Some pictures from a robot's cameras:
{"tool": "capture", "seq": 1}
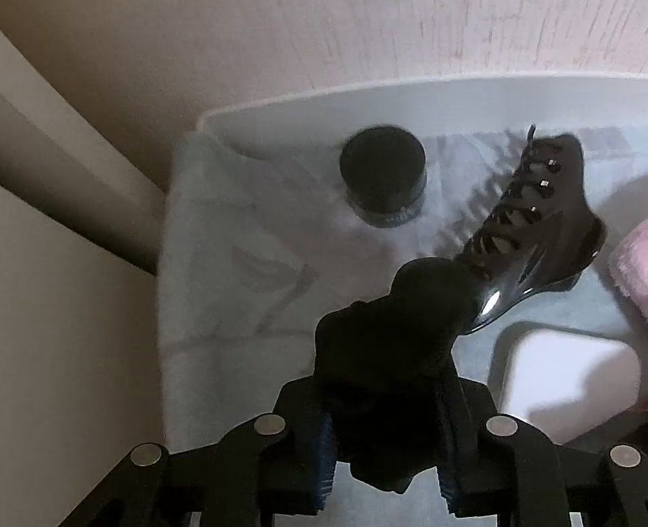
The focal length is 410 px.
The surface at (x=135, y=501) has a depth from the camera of 2 in.
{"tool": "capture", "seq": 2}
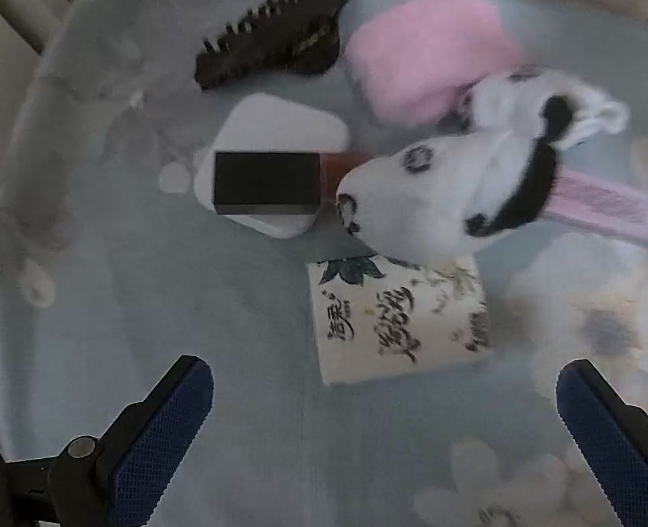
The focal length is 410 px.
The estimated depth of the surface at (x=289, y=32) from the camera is 7 in.
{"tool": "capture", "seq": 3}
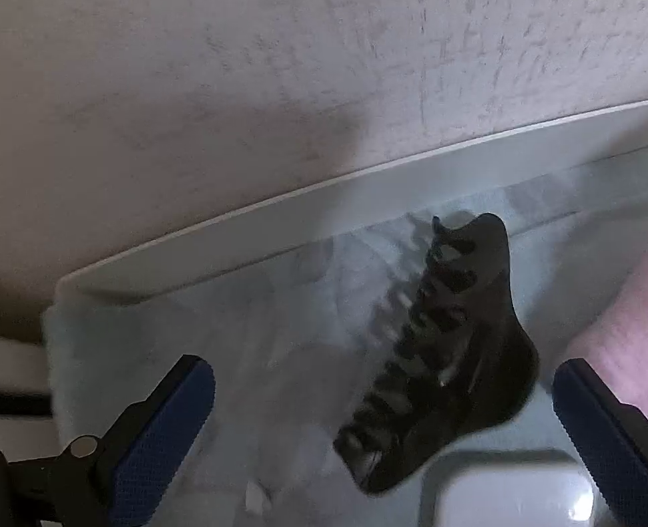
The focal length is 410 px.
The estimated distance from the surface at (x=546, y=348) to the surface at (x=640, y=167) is 5 in.
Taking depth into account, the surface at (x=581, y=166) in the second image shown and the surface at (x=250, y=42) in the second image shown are 7 in apart.
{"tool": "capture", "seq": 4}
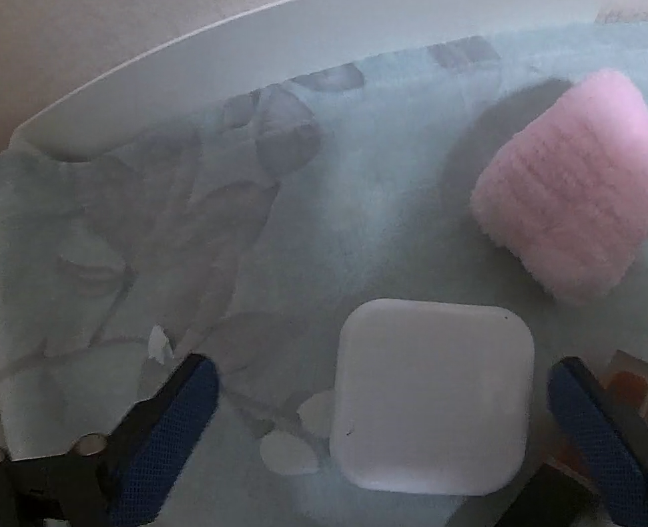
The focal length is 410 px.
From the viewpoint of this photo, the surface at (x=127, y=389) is 6 in away.
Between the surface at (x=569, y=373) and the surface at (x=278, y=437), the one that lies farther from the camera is the surface at (x=278, y=437).
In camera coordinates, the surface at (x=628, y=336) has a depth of 5 in.
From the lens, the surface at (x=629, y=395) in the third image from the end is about 6 in away.
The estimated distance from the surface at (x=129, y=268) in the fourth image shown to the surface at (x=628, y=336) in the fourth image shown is 8 in.
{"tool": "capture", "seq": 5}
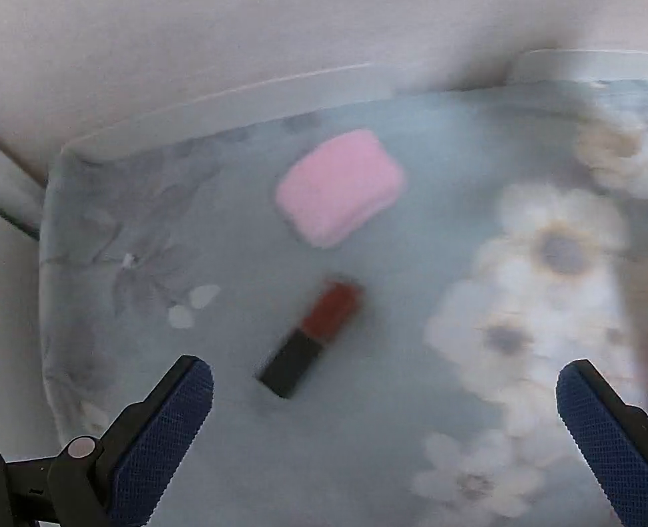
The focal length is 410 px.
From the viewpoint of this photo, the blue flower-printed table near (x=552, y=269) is 10 in away.
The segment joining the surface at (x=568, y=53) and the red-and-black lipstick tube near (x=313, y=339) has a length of 12 in.
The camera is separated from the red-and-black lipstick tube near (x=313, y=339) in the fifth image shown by 10 in.
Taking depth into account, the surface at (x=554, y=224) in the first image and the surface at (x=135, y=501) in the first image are 7 in apart.
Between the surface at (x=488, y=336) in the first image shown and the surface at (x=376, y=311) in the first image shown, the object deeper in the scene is the surface at (x=488, y=336) in the first image shown.
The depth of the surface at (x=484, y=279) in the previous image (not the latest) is 6 in.
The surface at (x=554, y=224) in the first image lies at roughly 6 in from the camera.
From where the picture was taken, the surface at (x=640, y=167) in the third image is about 7 in away.
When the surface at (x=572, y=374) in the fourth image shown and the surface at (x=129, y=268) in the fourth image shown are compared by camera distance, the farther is the surface at (x=129, y=268) in the fourth image shown.
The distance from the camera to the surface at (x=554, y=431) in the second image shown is 6 in.
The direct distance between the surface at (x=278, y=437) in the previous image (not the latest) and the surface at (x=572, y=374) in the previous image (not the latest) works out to 4 in.
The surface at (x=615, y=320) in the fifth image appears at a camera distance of 10 in.
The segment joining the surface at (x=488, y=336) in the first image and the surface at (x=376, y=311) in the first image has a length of 5 in.
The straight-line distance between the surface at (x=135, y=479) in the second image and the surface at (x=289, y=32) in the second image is 8 in.
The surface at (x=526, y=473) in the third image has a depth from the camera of 6 in.
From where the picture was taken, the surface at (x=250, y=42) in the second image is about 7 in away.
